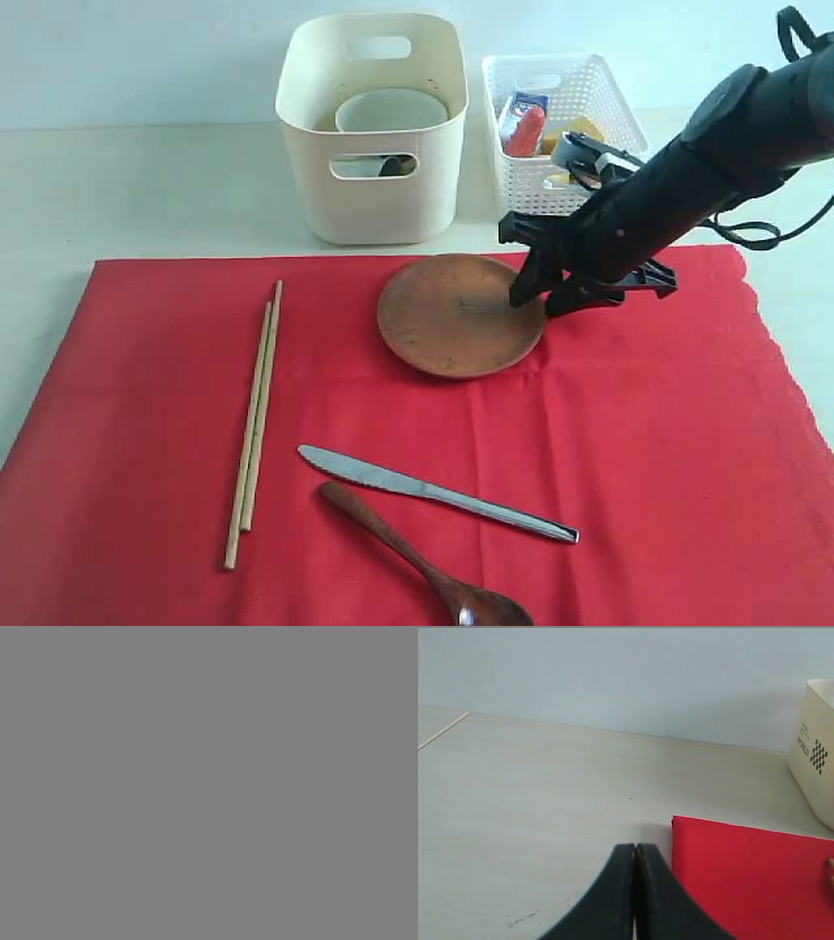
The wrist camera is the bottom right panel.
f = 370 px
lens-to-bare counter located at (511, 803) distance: 39.3 cm
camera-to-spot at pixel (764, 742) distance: 53.7 cm
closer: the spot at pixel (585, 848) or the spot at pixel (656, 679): the spot at pixel (585, 848)
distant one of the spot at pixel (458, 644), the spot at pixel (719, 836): the spot at pixel (458, 644)
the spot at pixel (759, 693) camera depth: 49.9 cm
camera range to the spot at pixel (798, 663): 47.0 cm
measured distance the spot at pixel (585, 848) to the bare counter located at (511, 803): 10.5 cm
